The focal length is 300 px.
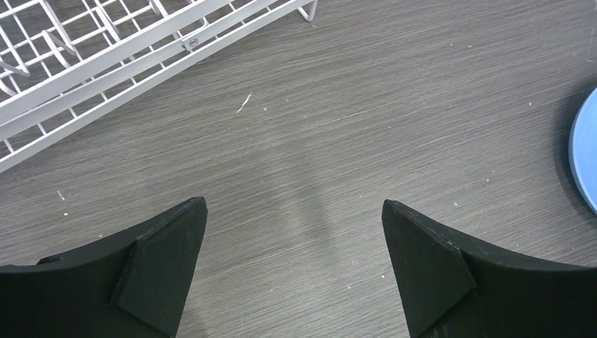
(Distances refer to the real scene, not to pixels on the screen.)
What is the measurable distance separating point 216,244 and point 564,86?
0.41 meters

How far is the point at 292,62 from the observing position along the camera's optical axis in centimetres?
31.3

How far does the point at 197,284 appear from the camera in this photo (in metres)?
0.27

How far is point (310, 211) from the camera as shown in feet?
0.96

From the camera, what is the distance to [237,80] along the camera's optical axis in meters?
0.30

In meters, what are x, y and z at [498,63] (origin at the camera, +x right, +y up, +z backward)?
(0.223, 0.118, -0.336)

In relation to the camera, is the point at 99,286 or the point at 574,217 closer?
the point at 99,286

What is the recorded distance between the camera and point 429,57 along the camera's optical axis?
32.9 cm

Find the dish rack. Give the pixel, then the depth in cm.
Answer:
(106, 63), 19.3 cm

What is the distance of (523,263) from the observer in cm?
7.0

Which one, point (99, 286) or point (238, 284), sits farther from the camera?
point (238, 284)

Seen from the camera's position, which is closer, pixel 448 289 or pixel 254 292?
pixel 448 289

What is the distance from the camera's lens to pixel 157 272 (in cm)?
9.9

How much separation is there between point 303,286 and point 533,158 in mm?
278

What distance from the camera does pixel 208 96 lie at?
29.9 centimetres

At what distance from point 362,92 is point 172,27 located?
19.0 cm

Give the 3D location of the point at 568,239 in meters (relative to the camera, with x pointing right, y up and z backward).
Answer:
(0.280, -0.073, -0.312)

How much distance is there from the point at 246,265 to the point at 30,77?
10.14 inches
